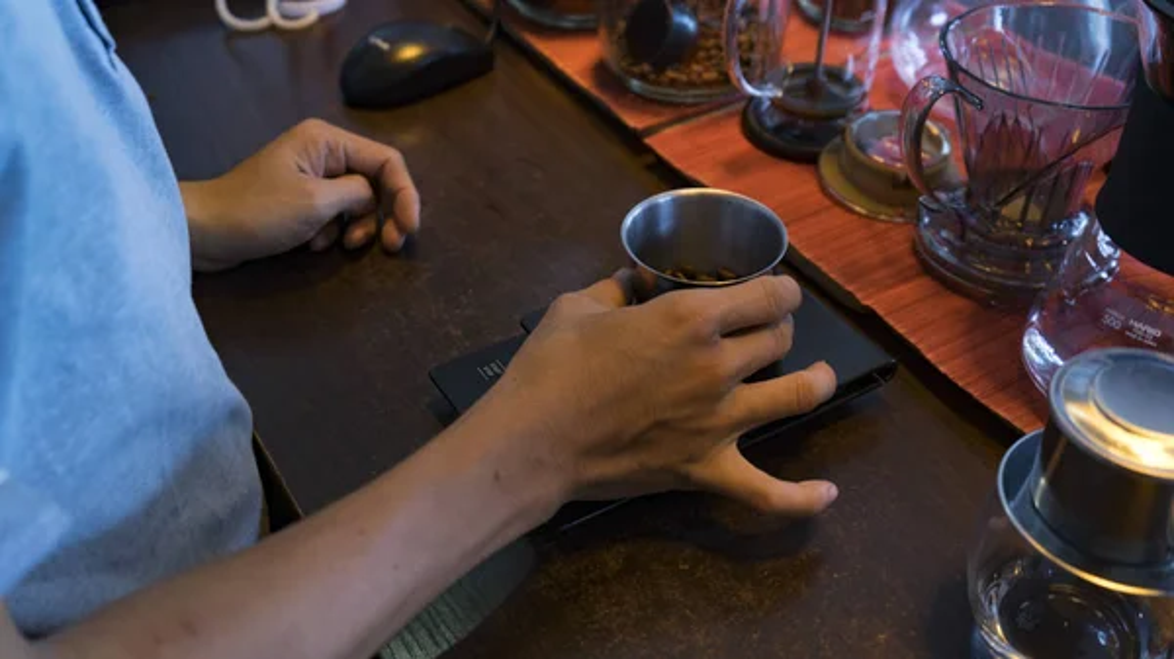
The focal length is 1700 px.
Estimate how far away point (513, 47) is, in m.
1.09
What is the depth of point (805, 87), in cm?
100.8
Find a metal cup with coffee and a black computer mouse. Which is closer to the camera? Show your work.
Metal cup with coffee: at (701, 241), depth: about 81.0 cm
Black computer mouse: at (411, 63), depth: about 100.9 cm
Compare the depths: 81.0 < 100.9
Closer to the camera: metal cup with coffee
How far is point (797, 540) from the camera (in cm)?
74.3
